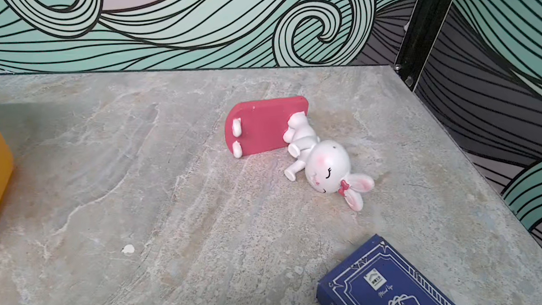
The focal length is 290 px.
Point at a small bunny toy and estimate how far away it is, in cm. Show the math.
Position in the image: (323, 159)
Endpoints: (309, 182), (341, 145)
Size in pixels = √((341 - 309)² + (182 - 145)²) = 49 px
Real size ≈ 3.9 cm
Depth = focal length · real size / size in pixels = 290 · 3.9 / 49 = 23.1 cm
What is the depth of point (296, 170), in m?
0.266
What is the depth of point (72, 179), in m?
0.250
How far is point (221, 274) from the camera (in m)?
0.206
